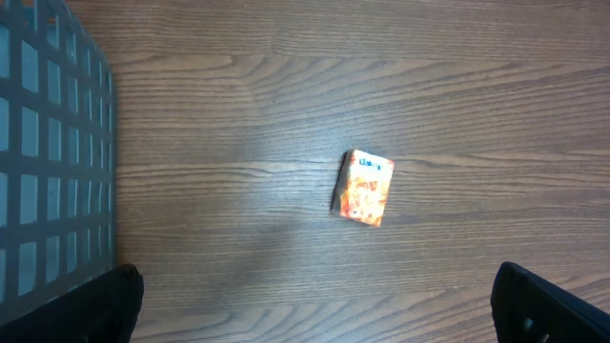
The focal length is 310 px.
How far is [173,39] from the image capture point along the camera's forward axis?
344mm

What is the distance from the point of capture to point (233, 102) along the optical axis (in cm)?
34.8

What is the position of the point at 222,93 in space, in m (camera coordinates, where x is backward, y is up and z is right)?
(-0.347, 0.088, -0.094)

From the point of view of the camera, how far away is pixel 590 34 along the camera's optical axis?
42.7cm

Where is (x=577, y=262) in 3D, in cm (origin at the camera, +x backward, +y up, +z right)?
(-39.9, -11.7, 35.2)

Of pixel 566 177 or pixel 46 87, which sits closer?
pixel 46 87

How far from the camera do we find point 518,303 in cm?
8.4

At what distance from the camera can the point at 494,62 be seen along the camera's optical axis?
40.2 cm

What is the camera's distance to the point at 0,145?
0.494ft

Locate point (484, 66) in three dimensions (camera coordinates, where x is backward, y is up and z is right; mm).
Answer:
(-399, 138, 231)

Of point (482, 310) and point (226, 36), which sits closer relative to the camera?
point (226, 36)

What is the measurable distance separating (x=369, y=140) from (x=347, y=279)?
16.4cm

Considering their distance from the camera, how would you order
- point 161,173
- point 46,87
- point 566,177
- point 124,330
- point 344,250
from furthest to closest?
1. point 566,177
2. point 344,250
3. point 161,173
4. point 46,87
5. point 124,330

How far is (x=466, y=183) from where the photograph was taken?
1.258 ft

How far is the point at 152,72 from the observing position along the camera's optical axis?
1.108ft

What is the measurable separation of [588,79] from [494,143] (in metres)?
0.175

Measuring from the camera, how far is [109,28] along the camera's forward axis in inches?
13.16

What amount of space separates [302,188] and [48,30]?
0.819 feet

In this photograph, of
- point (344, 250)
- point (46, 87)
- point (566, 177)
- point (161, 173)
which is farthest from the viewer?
point (566, 177)

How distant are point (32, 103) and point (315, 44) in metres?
0.278

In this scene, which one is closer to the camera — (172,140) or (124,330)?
(124,330)

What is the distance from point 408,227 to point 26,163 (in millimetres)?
348

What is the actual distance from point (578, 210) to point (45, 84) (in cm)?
57.2
